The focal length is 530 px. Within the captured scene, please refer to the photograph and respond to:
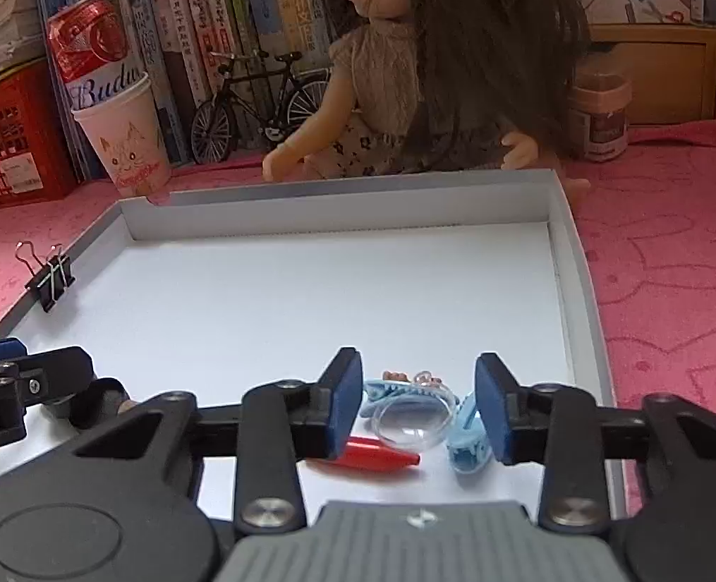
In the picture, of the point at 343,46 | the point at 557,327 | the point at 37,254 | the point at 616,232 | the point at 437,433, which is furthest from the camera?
the point at 37,254

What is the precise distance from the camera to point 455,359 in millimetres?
223

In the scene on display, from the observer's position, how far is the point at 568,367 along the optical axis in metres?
0.20

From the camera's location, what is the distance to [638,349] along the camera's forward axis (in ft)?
0.67

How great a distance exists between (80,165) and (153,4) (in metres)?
0.19

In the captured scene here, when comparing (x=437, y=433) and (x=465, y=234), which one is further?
(x=465, y=234)

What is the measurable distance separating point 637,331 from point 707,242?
0.09 m

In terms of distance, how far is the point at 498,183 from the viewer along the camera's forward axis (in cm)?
28.2

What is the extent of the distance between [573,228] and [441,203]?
90 mm

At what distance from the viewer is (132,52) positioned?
0.43 metres

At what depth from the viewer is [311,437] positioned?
0.316 feet

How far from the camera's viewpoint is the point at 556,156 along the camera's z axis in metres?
0.31

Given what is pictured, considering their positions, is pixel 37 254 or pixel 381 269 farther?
pixel 37 254

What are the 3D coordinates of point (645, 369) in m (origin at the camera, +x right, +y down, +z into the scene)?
(0.119, 0.036, 0.196)

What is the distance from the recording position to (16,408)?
133 millimetres

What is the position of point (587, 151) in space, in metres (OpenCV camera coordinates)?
(0.160, -0.097, 0.336)

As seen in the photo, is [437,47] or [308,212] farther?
[308,212]

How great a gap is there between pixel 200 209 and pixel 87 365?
15.5 cm

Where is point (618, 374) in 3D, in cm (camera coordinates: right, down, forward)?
(10.7, 3.7, 19.8)

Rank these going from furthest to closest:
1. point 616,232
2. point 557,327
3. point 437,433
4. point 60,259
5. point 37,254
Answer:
point 37,254
point 60,259
point 616,232
point 557,327
point 437,433

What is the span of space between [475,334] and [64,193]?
0.47m

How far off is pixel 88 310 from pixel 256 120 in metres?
0.24

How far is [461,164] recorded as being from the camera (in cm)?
33.0
